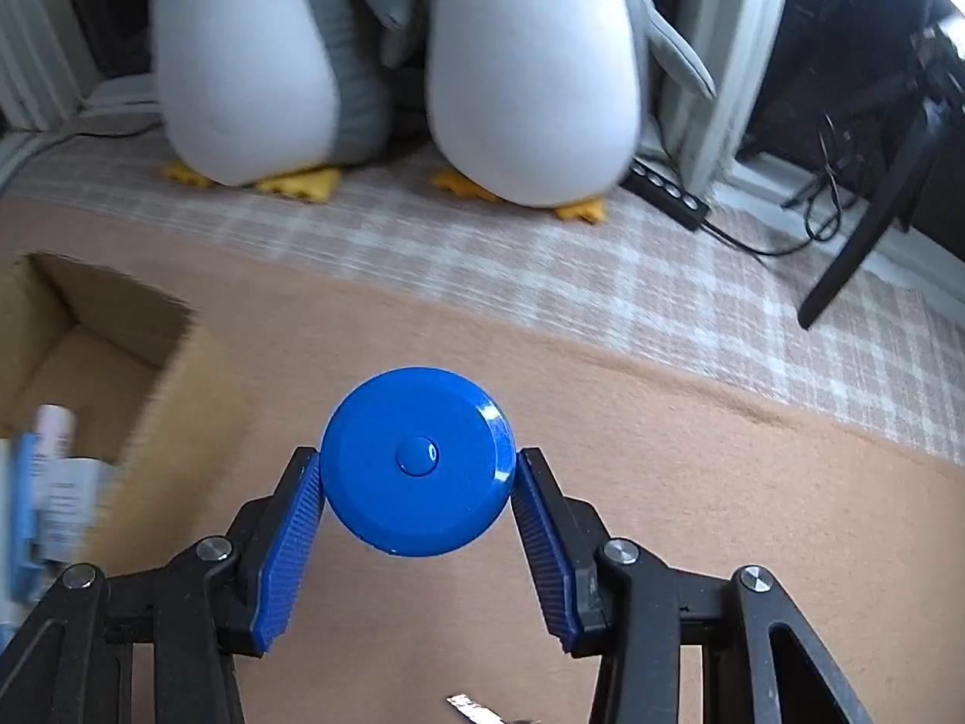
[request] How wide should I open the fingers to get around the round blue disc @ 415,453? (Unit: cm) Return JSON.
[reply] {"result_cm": 4.7}
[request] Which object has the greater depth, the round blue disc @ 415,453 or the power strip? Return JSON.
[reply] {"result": "power strip"}
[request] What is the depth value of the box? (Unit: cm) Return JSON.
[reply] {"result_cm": 23.4}
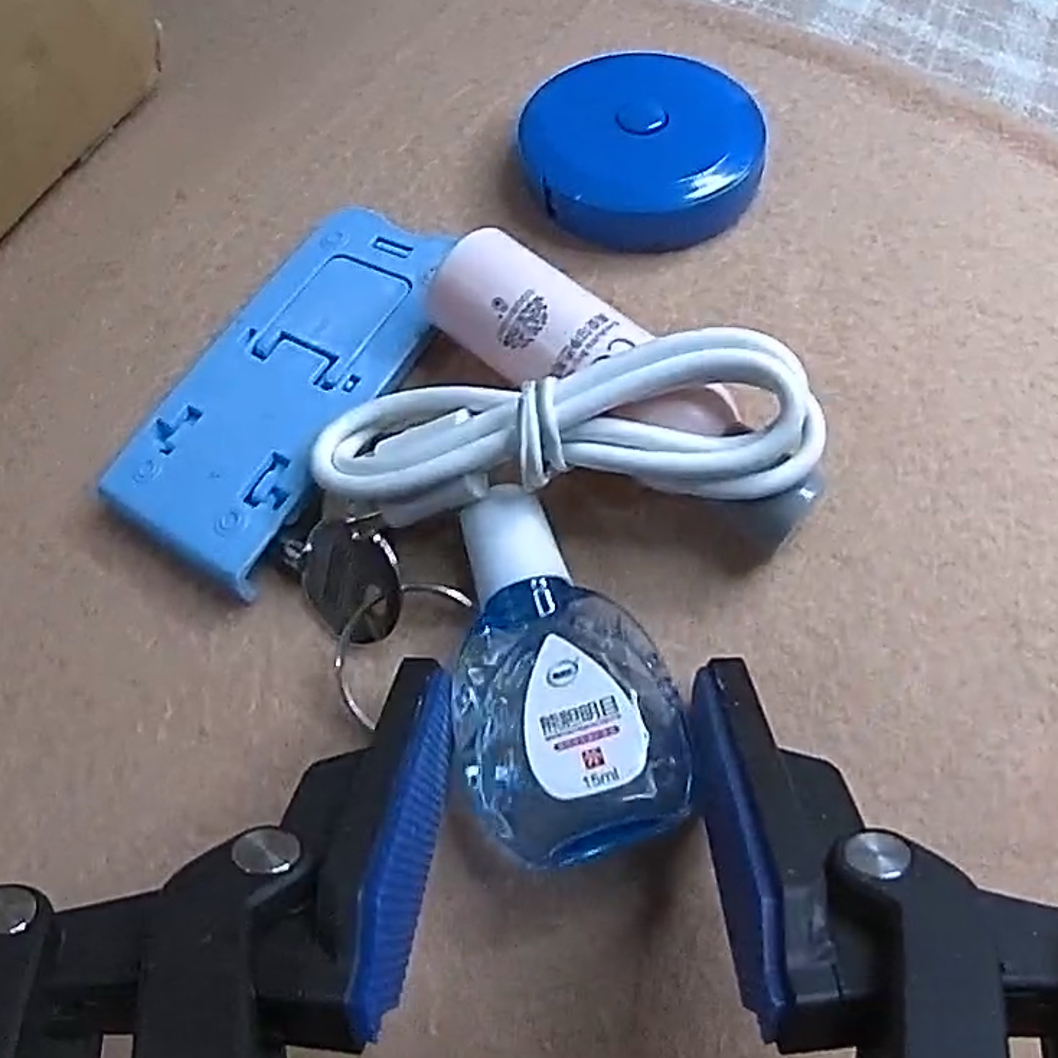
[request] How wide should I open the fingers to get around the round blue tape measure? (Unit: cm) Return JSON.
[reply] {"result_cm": 4.8}
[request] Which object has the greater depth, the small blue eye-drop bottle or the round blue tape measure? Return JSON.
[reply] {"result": "round blue tape measure"}
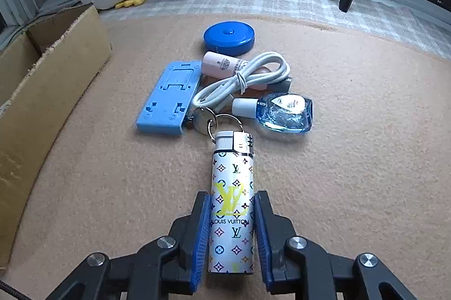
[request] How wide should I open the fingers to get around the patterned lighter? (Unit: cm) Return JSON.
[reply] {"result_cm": 2.1}
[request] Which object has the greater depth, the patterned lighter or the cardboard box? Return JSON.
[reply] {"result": "cardboard box"}
